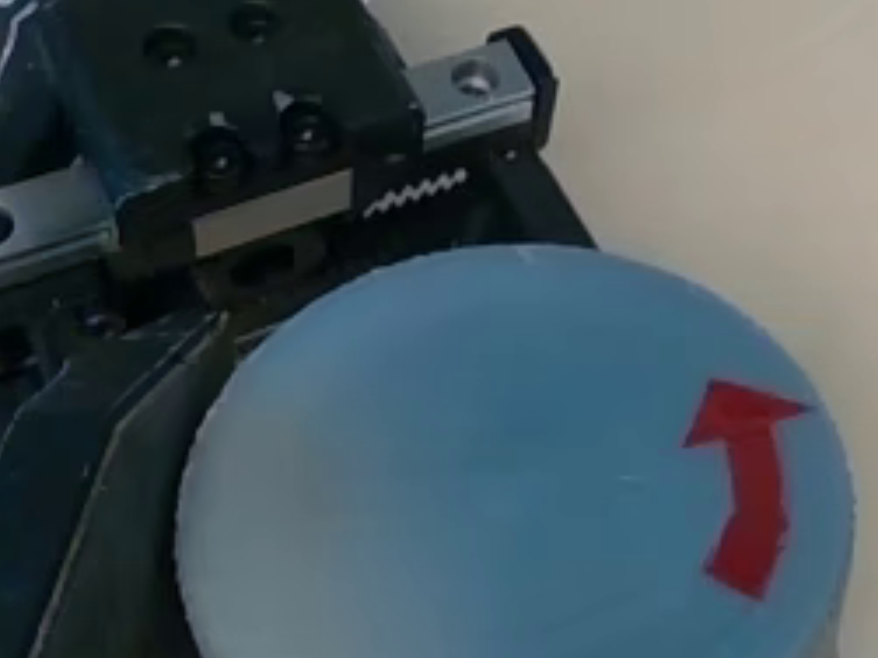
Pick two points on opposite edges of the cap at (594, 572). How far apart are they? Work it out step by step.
Real span ≈ 4.6 cm
Edges: (175, 526), (843, 600)
Apparent span = √((843 − 175)² + (600 − 526)²) = 672 px
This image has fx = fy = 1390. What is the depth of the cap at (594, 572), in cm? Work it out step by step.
Distance from the camera = focal length × real span / apparent span = 1390 × 4.6 / 672 = 9.5 cm
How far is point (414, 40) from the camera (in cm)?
45.7
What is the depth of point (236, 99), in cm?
14.3
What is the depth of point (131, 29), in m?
0.150
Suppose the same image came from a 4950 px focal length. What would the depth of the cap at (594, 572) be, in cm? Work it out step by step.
Distance from the camera = focal length × real span / apparent span = 4950 × 4.6 / 672 = 33.9 cm
